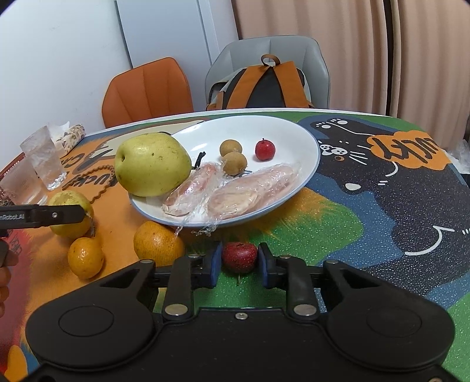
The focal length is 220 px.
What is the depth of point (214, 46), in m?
0.881
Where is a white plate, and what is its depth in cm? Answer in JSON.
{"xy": [296, 146], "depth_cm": 24.2}
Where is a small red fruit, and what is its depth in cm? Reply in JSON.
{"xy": [265, 149], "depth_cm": 25.4}
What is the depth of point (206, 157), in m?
0.286
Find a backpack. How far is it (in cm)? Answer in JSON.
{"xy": [278, 85], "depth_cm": 62.6}
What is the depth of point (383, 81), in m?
1.064
